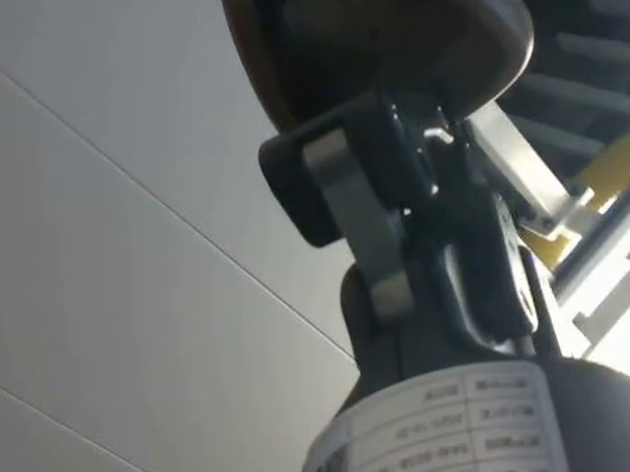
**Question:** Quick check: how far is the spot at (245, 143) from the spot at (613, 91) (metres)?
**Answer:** 1.17 m.

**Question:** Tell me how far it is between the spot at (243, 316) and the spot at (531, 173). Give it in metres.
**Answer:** 0.77 m.

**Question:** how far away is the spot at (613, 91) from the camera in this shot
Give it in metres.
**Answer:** 2.21 m.

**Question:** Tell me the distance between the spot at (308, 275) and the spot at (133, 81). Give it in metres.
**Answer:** 0.48 m.

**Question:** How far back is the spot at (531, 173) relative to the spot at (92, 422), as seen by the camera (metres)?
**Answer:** 0.43 m.

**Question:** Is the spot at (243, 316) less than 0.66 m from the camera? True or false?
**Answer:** False.

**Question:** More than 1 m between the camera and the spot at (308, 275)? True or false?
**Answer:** True.

